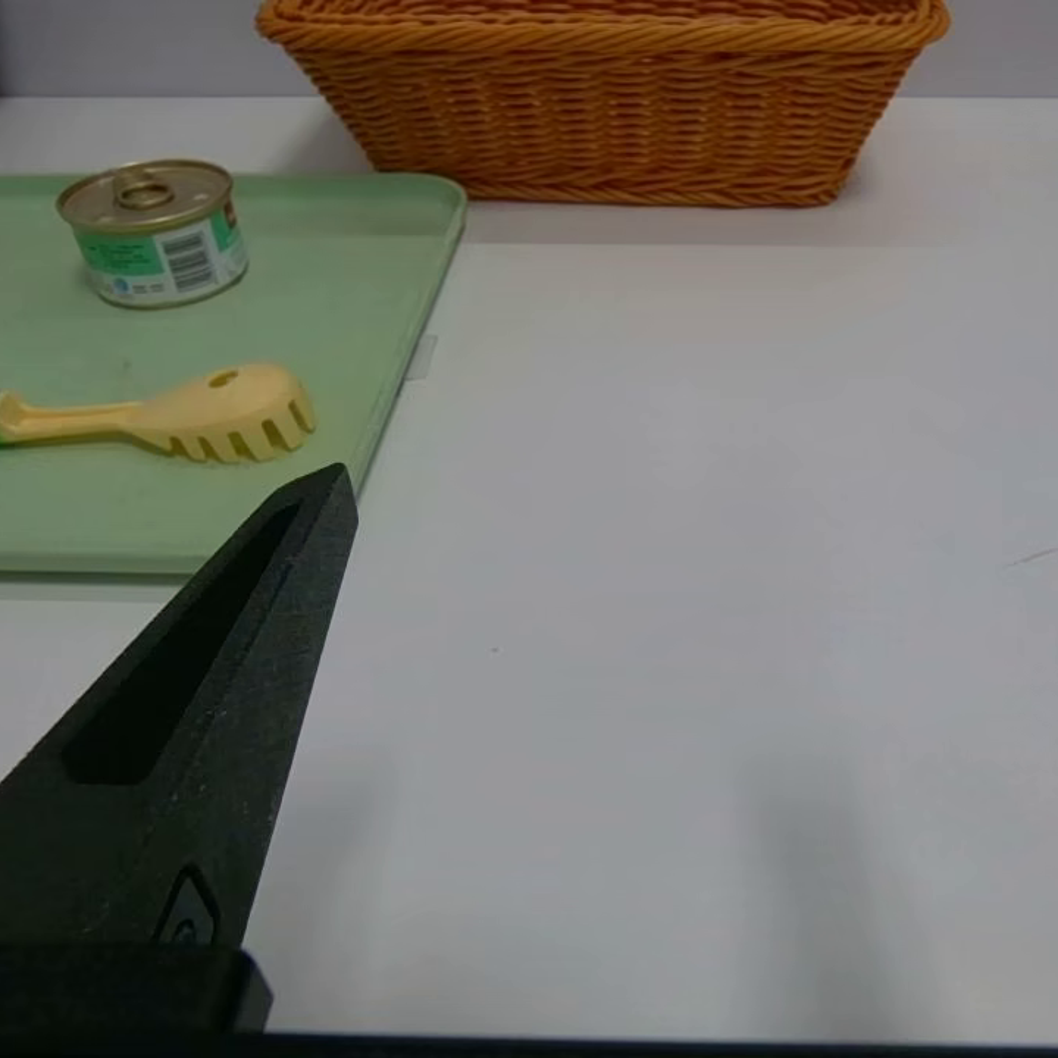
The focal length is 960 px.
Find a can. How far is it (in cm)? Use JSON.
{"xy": [146, 210], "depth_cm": 37.0}
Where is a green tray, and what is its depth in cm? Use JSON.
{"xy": [68, 509], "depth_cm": 28.8}
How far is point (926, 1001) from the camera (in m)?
0.179
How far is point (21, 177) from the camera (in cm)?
45.5
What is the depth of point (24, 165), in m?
0.502
